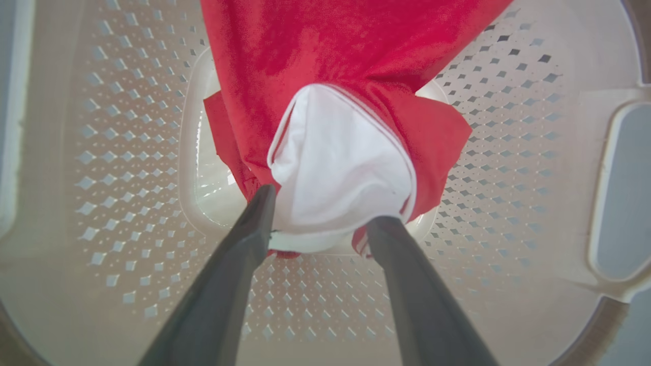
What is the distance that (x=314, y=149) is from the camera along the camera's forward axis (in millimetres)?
130

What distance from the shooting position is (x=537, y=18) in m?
0.144

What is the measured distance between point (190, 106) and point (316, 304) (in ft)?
0.599

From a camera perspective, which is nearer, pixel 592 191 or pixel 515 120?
pixel 592 191

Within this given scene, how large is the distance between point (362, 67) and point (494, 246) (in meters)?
0.184

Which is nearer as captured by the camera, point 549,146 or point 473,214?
point 549,146

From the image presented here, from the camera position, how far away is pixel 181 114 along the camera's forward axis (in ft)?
0.633

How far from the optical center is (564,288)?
0.155 metres

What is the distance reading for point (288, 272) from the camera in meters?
0.214

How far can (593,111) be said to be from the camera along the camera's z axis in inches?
6.02

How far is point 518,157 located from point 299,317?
21.3cm

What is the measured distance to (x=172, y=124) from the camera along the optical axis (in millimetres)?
185

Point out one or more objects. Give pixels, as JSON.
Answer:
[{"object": "white cuff", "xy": [341, 168]}]

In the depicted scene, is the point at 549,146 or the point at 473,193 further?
the point at 473,193

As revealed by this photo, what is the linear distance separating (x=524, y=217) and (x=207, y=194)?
267 mm

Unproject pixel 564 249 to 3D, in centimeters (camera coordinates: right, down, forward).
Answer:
(16.2, 5.0, 16.1)

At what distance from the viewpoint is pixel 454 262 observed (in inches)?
9.19

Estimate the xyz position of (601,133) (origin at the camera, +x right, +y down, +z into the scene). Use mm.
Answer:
(176, -27, 150)
